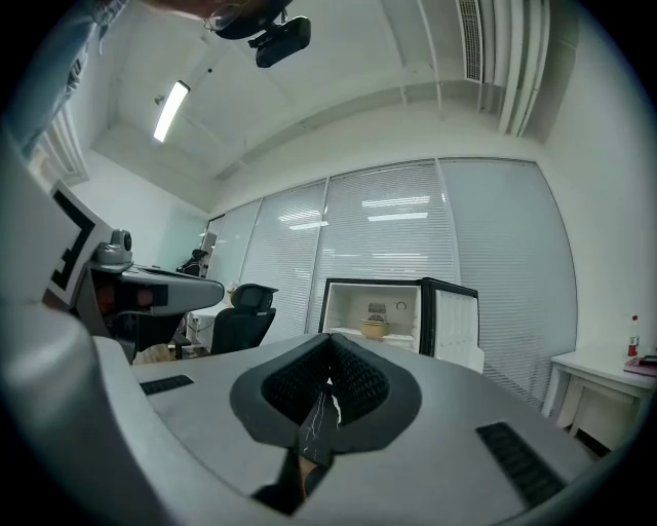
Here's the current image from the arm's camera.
Give a pixel on any container, and its distance along the optical axis in meters.
=> [375, 330], 0.6 meters
How far apart, point to point, are point [271, 160] and point [214, 144] (meters)? A rough figure will do. Answer in a sentence.
=> That's roughly 1.2 meters.
Does point [236, 264] appear deeper in the image than point [267, 145]?
=> Nope.
